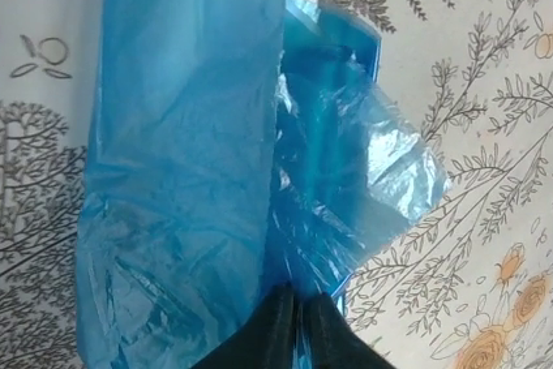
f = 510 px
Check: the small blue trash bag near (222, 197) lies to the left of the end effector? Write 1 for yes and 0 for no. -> 1
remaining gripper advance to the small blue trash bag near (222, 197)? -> approximately 0.4 in
